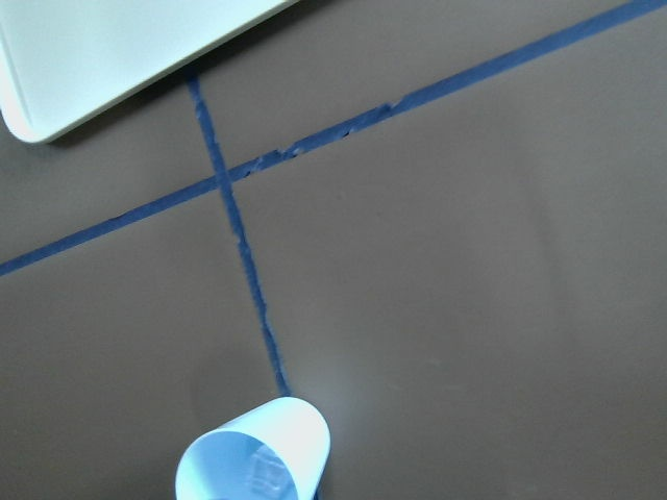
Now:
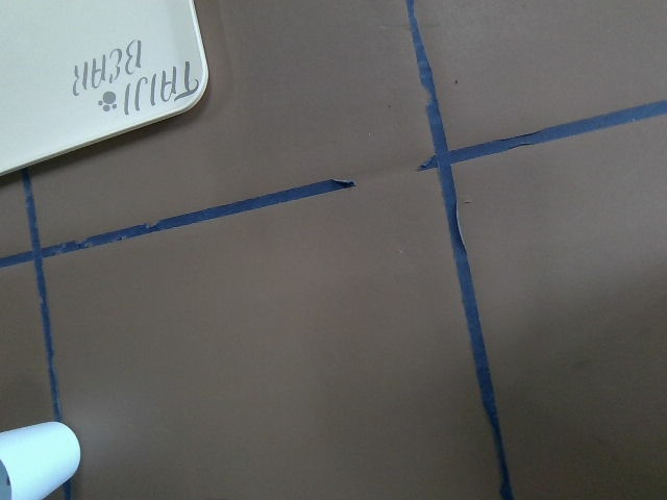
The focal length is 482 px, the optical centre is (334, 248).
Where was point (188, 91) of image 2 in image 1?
out of view
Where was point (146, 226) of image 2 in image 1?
[387, 107]
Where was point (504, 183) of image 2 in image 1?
out of view
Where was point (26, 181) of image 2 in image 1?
[192, 83]
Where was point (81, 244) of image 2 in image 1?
[288, 152]
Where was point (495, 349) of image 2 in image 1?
out of view
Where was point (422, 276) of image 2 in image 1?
out of view
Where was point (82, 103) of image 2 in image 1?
out of view
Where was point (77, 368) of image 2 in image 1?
[305, 321]
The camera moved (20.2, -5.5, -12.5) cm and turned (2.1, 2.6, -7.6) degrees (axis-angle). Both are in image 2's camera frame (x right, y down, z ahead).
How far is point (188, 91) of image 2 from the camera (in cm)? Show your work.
Same point in image 1: out of view, so can't triangulate
Depth by eye ~ 43.5 cm
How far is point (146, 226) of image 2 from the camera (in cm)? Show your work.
Same point in image 1: (387, 107)
Lens distortion: small
Without the rotation = (387, 107) rotated by (-2.1, -2.6, 7.6) degrees = (381, 133)
Disparity in x = 381 - 146 = 235 px
Pixels from centre = 381 - 334 = 47 px
Depth = (focal length * move right - pixels from centre * move ahead) / disparity = (482 * 20.2 - 47 * (-12.5)) / 235 = (9736.4 - (-587.5)) / 235 = 10323.9 / 235 = 43.9 cm
